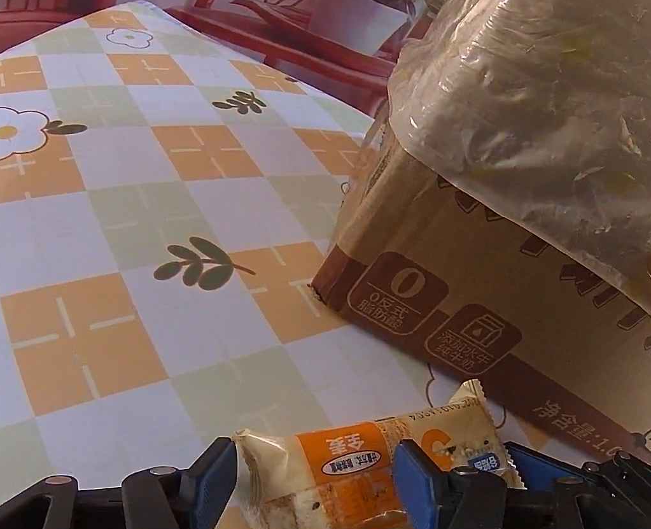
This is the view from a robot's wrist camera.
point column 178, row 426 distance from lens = 162 mm
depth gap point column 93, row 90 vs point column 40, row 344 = 122 mm
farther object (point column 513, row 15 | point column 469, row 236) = point column 469, row 236
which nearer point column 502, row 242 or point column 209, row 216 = point column 502, row 242
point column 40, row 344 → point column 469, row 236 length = 174 mm
